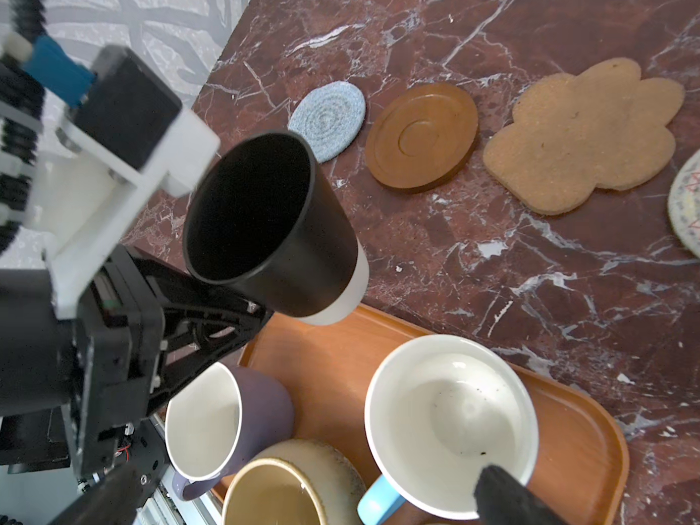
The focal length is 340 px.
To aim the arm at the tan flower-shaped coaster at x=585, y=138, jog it 22.7cm to the right and 6.3cm up.
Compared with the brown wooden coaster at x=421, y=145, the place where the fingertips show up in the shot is lower.
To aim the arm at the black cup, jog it 0.4cm to the left and 2.5cm up.
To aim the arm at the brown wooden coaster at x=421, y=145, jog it 12.3cm to the right and 5.1cm up.
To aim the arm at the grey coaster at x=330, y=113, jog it 4.0cm to the right and 7.5cm up.
